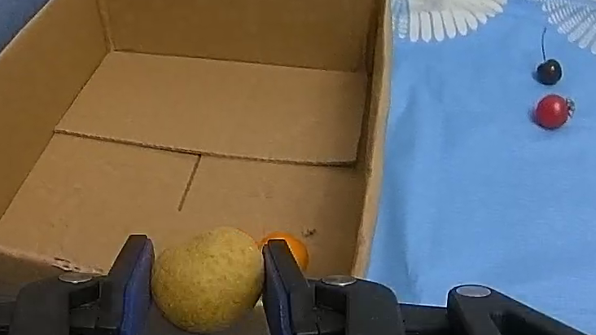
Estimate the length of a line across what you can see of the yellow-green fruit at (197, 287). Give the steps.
Real span: about 2.4 cm
Endpoints: (157, 306), (261, 259)
Span in pixels = sqrt((261 - 157)^2 + (306 - 259)^2) = 114 px
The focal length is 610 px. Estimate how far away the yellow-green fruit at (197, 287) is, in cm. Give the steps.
Distance = focal length * real span / span in pixels = 610 * 2.4 / 114 = 12.8 cm
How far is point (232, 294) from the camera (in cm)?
12.1
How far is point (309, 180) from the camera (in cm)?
45.9
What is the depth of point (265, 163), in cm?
48.1
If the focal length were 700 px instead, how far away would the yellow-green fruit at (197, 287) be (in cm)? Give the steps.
Distance = focal length * real span / span in pixels = 700 * 2.4 / 114 = 14.7 cm
